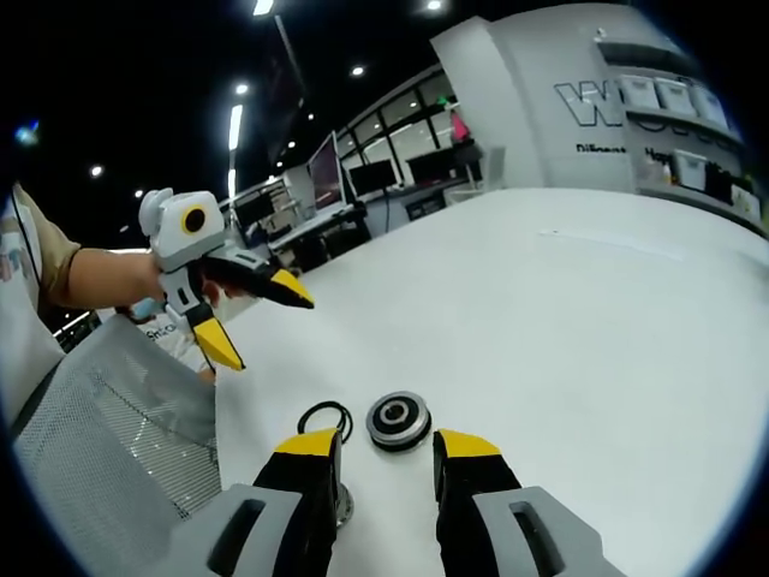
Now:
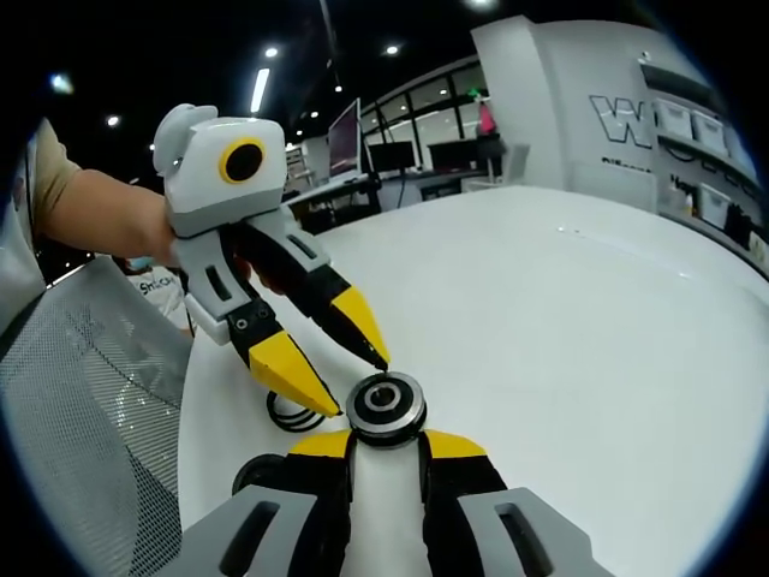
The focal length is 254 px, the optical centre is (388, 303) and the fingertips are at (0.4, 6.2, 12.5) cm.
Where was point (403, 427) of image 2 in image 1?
[415, 434]
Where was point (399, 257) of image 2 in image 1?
[392, 284]
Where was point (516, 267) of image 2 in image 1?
[500, 279]
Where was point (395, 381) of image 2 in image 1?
[403, 399]
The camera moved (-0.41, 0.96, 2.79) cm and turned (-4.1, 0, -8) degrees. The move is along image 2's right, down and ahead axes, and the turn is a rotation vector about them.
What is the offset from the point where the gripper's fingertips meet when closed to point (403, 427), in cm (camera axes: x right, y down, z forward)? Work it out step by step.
Same point in image 1: (415, 434)
Lens distortion: too large to triangulate
Depth ≈ 11.1 cm
Right of the camera ≈ 0.7 cm
Down from the camera ≈ 5.9 cm
Offset = (right, down, depth) − fingertips = (0.7, 5.9, 11.1) − (0.4, 6.2, 12.5) = (0.3, -0.3, -1.4) cm
Between the fingers? yes
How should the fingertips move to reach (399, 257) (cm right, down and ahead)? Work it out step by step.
Same point in image 1: (392, 284)
Lens distortion: small
With the camera's turn undone = (392, 284) rotated by (4.1, 0, 8) degrees = (396, 266)
Disparity in y = 266 − 257 = 9 px, too small to triangulate
Depth ≈ 34.4 cm
Right of the camera = (x − centre x) × depth / focal length = (399 − 388) × 34.4 / 254 = 1.5 cm
Down from the camera = (y − centre y) × depth / focal length = (257 − 303) × 34.4 / 254 = -6.2 cm
Offset = (right, down, depth) − fingertips = (1.5, -6.2, 34.4) − (0.4, 6.2, 12.5) = (1.1, -12.4, 21.9) cm
Between the fingers? no
